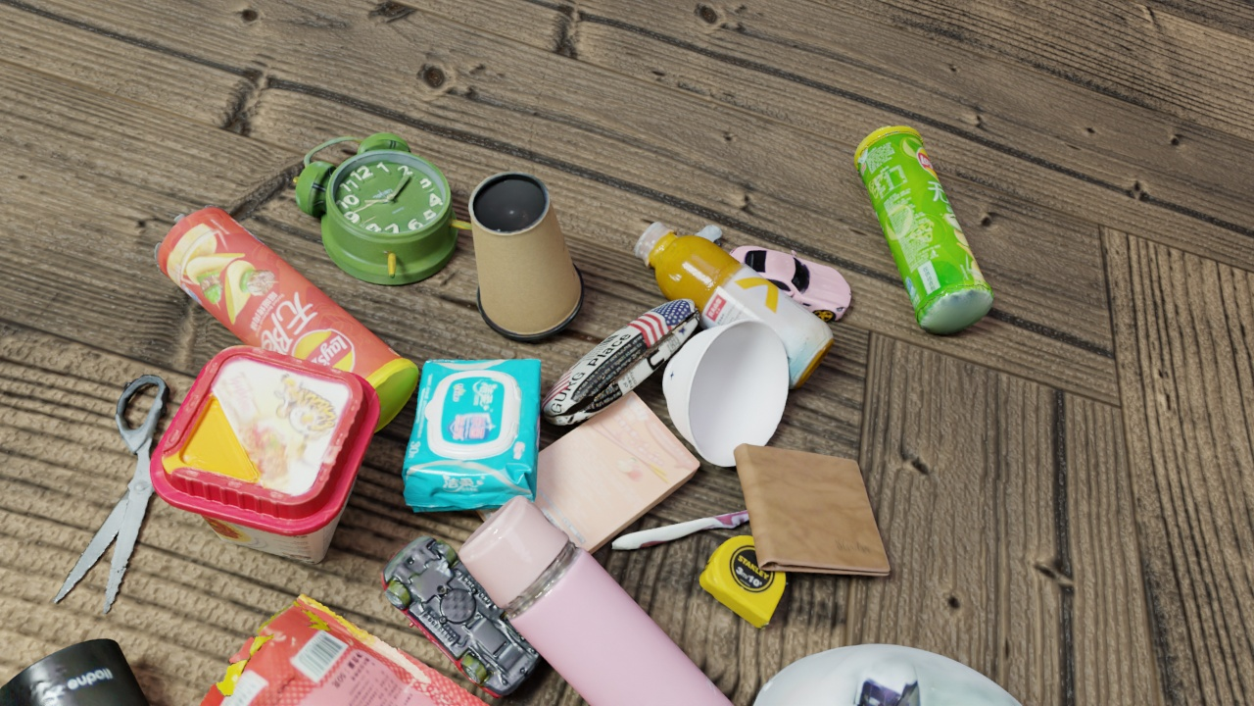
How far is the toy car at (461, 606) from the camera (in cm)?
59.9
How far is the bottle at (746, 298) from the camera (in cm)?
78.4
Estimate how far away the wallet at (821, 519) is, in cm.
68.9
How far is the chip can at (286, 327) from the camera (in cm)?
68.7
